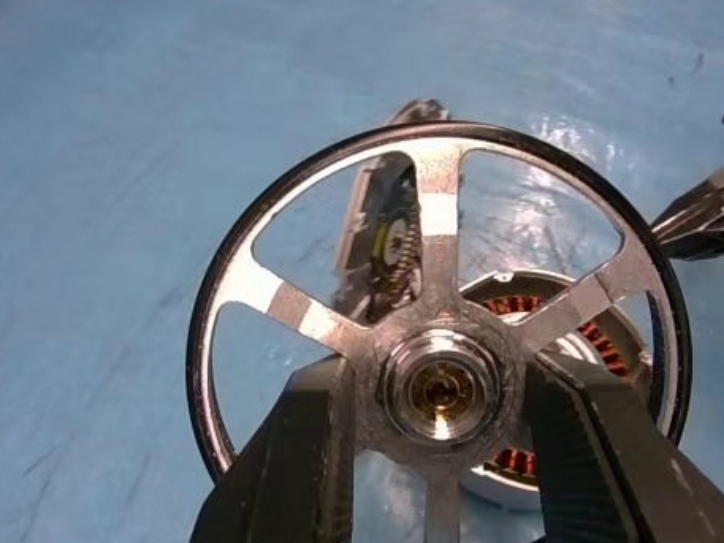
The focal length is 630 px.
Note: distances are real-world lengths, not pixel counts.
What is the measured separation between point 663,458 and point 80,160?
1.123ft

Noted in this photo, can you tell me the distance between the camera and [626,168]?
0.323 meters

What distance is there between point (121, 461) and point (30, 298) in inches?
3.81

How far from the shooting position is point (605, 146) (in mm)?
331

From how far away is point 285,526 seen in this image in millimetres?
60

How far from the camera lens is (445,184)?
0.097m

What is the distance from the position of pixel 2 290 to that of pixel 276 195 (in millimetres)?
248

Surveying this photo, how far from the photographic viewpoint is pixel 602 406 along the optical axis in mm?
74

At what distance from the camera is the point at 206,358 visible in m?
0.101

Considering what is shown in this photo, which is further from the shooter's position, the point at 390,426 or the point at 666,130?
the point at 666,130

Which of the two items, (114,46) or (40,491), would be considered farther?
(114,46)

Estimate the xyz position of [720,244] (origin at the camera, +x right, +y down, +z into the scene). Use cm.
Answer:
(13.3, -1.0, 22.6)

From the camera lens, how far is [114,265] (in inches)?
11.89

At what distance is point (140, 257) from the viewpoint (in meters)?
0.305

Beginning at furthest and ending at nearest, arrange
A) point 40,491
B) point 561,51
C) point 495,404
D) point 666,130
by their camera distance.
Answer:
1. point 561,51
2. point 666,130
3. point 40,491
4. point 495,404

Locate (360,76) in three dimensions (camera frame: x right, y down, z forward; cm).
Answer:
(-0.1, -11.5, 37.5)

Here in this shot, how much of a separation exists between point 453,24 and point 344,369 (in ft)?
1.170

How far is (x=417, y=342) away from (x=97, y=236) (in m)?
0.259

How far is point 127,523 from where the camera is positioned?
230 mm

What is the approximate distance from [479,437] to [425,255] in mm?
30

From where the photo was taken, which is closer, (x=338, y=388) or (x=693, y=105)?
(x=338, y=388)

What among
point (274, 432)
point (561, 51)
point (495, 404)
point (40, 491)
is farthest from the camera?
point (561, 51)

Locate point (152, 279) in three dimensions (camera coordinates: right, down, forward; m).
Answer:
(-0.099, 0.004, 0.297)
